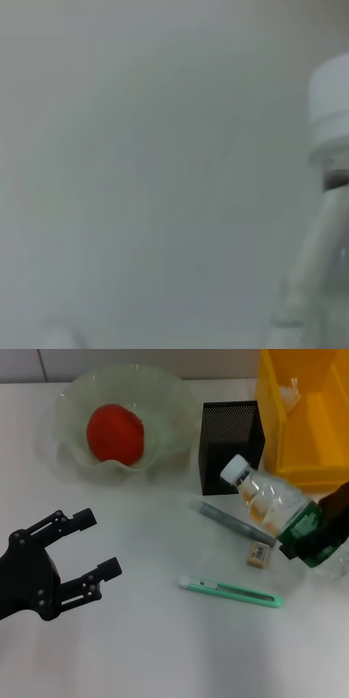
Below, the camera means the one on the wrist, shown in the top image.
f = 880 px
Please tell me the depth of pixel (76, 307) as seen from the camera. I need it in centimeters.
The depth is 30.5cm.
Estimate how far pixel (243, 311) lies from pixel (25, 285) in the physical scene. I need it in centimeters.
approx 7.9cm
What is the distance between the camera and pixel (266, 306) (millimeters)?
The camera is 291mm from pixel (266, 306).
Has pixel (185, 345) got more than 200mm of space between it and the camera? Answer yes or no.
yes
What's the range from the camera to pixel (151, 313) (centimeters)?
Looks like 29.8cm.
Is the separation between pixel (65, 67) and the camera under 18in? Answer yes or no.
yes
